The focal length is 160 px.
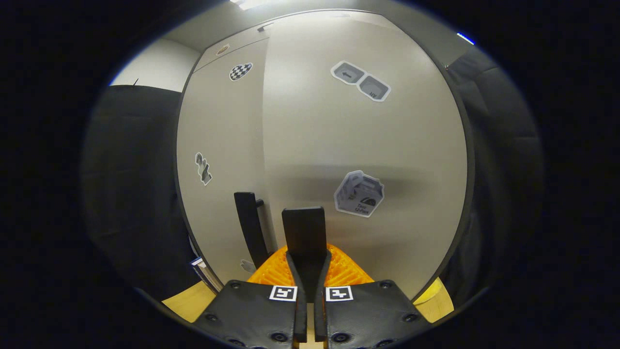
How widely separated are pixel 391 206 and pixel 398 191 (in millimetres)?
18

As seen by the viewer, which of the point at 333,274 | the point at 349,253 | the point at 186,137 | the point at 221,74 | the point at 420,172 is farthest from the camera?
the point at 186,137

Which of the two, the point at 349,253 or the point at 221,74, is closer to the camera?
the point at 349,253

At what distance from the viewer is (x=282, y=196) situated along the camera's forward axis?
0.157 m

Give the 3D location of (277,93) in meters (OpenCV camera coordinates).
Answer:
(-0.036, -0.104, 0.143)

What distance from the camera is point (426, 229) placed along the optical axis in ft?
0.426

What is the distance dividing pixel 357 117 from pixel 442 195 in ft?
0.422

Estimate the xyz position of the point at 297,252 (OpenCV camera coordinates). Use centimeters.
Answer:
(-1.1, 6.8, 11.2)

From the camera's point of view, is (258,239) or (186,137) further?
(186,137)

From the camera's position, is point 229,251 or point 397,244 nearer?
point 397,244

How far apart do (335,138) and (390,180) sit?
6.7 cm

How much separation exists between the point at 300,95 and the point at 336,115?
0.044 metres

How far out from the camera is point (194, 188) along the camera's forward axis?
24.1 centimetres

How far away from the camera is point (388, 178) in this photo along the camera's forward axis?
132 mm

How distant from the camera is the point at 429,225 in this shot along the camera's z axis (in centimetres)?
12.9

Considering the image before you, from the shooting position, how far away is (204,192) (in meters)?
0.233

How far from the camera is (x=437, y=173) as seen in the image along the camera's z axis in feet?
0.391

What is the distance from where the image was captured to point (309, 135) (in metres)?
0.140

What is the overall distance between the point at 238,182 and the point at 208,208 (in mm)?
105

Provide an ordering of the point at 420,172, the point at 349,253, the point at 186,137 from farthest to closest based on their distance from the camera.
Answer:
the point at 186,137 > the point at 349,253 > the point at 420,172

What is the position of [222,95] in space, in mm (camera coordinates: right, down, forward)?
(-150, -158, 196)

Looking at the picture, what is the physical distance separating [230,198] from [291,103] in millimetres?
178

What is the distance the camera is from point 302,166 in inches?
5.75
